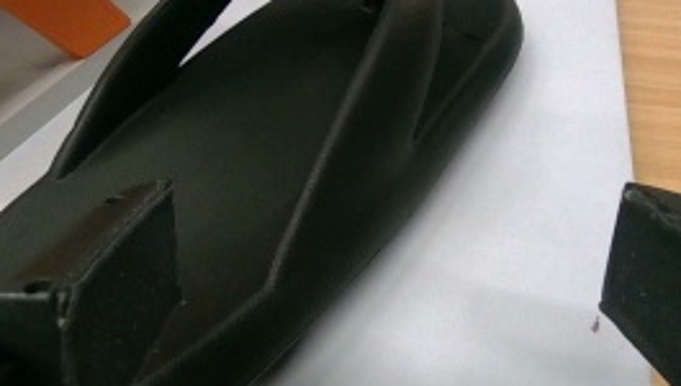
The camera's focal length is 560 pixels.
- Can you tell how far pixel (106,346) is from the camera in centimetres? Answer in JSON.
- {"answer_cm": 7}
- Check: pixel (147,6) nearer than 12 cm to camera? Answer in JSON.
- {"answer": false}
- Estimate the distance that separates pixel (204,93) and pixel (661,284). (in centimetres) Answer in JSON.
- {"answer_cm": 15}
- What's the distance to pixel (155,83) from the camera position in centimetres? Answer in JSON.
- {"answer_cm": 19}
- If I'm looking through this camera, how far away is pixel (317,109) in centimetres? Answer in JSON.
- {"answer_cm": 19}
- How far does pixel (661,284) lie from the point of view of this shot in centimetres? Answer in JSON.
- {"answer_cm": 9}
